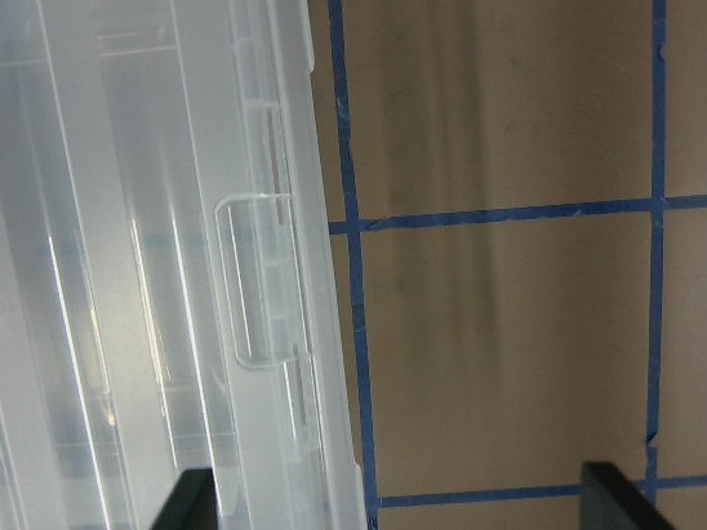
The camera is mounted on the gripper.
From the lens, point (475, 528) is about 522 mm away.
distance from point (519, 139) to point (534, 250) is roughly 87 mm
Along the camera's viewing axis, point (323, 330) is 307 mm out.
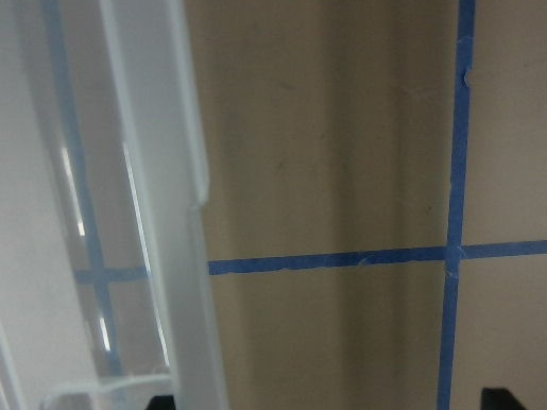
From the lens, point (236, 346) is about 346 mm away.
distance from point (236, 346) to point (476, 16) is roughly 262 mm
Along the camera's viewing axis, point (484, 250) is 331 mm out.
